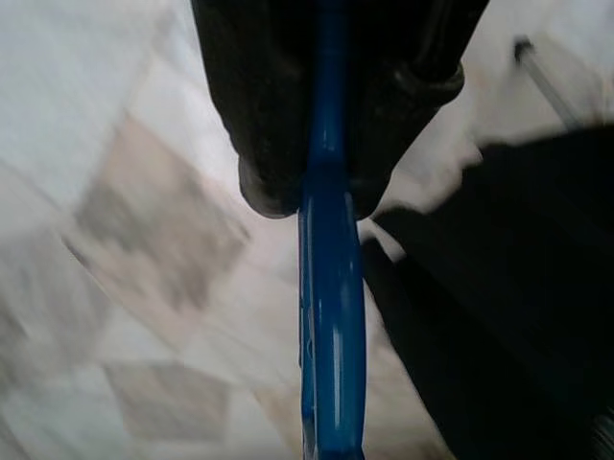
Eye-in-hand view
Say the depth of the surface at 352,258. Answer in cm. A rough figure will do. 7 centimeters
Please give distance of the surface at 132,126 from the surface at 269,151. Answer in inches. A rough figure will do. 27 inches
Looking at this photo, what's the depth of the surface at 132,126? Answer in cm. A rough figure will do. 67 centimeters
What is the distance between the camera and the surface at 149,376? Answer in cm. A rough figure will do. 86 centimeters
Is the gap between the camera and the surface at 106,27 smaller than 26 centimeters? No
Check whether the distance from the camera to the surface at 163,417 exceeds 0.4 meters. Yes
